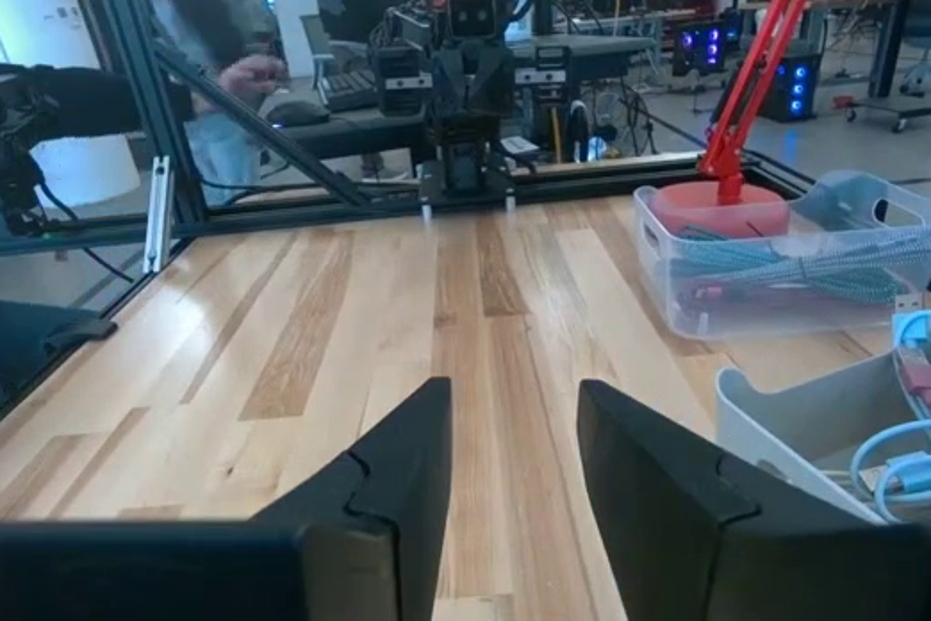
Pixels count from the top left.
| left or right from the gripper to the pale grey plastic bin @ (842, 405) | Right |
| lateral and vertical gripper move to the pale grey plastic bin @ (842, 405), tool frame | Right 18.3 centimetres / down 9.7 centimetres |
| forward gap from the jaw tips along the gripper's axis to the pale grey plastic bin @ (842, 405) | 16.0 centimetres |
